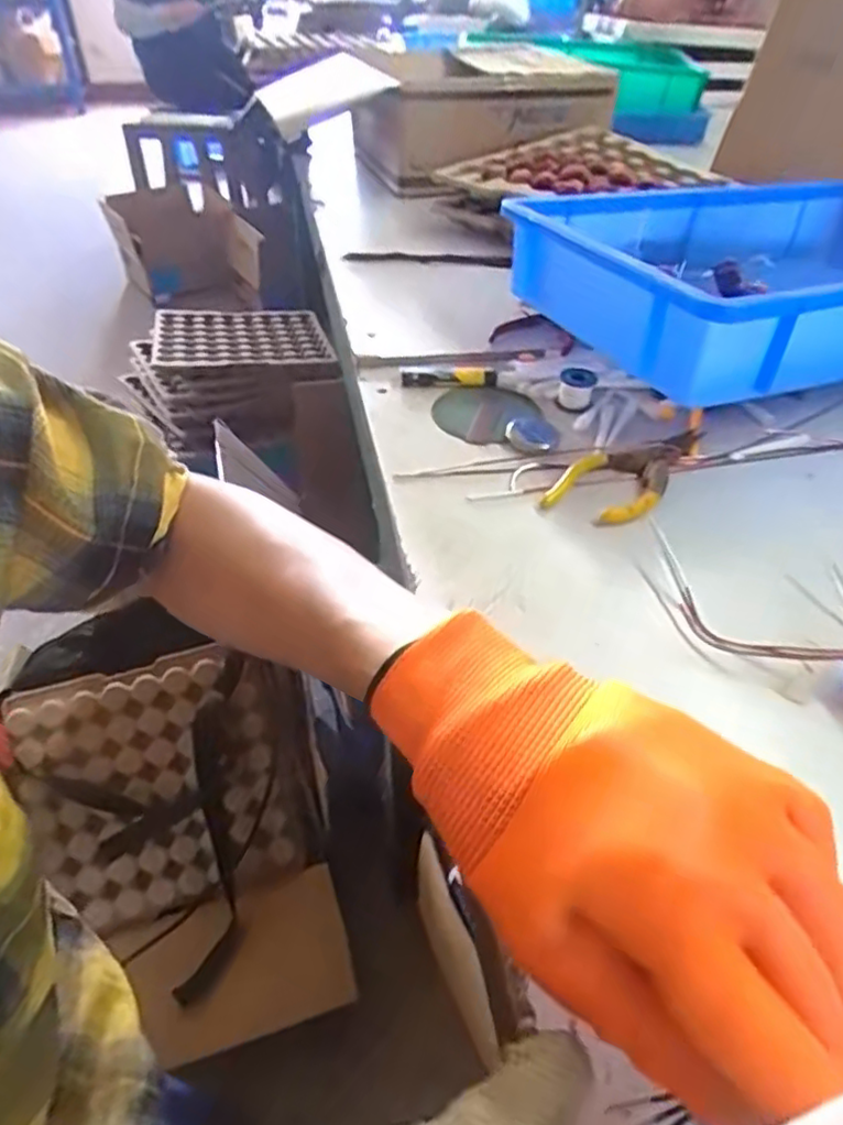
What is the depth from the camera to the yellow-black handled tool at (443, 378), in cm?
57.5
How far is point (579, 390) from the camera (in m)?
0.53
